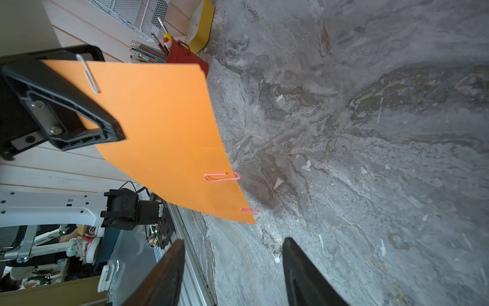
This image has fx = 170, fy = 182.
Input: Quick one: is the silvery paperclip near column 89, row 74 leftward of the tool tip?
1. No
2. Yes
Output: 2. Yes
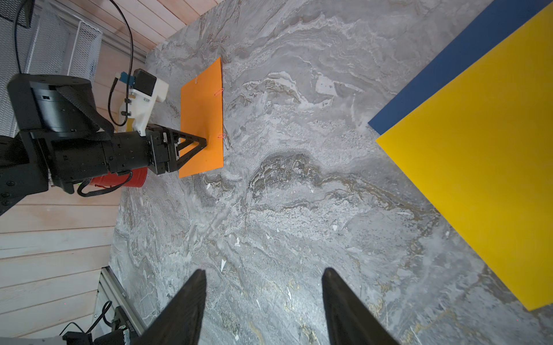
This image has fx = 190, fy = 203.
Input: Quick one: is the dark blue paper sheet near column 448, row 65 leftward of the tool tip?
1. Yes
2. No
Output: 2. No
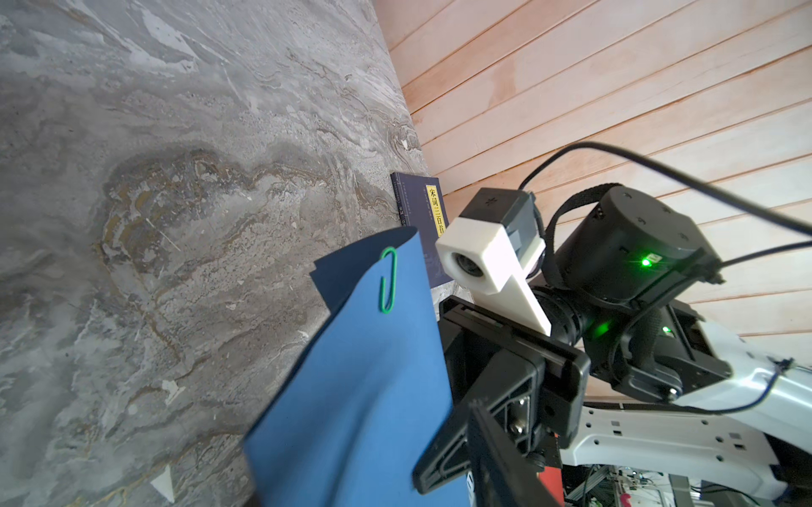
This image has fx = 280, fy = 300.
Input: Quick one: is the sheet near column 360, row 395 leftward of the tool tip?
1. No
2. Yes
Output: 2. Yes
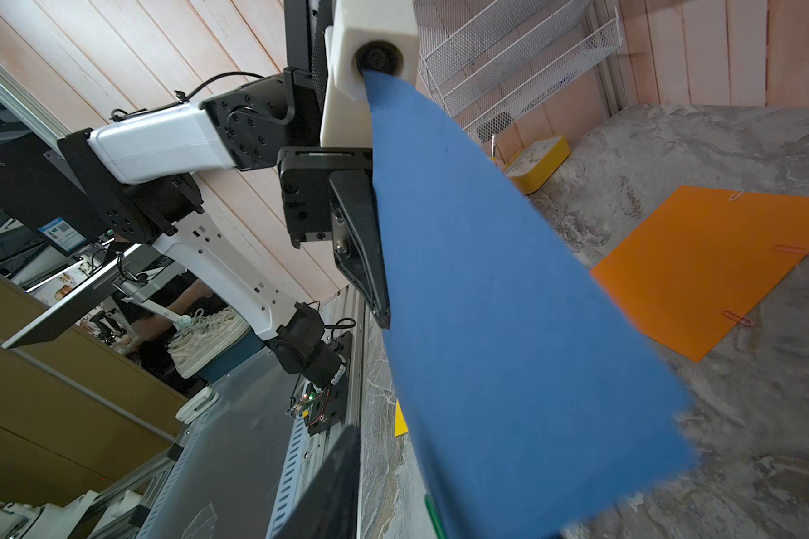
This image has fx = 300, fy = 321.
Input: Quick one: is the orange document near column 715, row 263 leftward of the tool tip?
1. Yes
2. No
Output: 2. No
